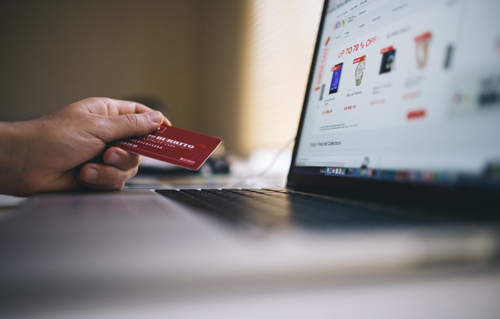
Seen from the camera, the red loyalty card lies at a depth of 0.270 metres.
